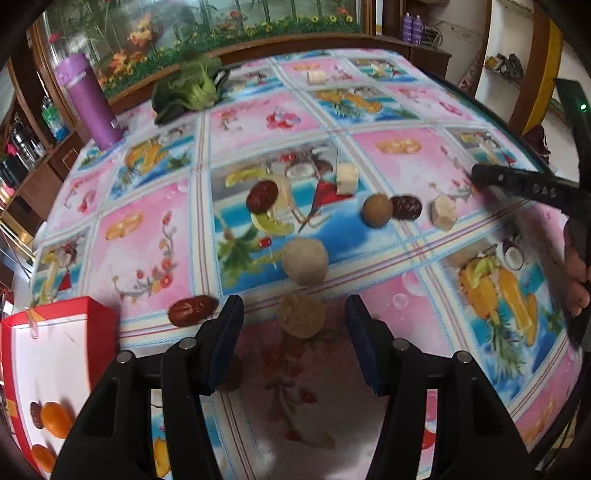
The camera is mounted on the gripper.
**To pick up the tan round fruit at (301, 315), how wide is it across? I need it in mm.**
roughly 25 millimeters

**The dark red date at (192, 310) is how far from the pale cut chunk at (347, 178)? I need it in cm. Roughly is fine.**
It's about 14 centimeters.

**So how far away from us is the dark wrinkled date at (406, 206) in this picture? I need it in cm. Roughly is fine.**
Around 15 centimeters.

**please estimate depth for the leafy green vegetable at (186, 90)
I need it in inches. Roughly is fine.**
Around 10 inches.

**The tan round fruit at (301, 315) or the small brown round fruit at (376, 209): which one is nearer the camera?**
The tan round fruit sits closer.

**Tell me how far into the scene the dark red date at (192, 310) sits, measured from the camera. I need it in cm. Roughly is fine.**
About 12 centimeters from the camera.

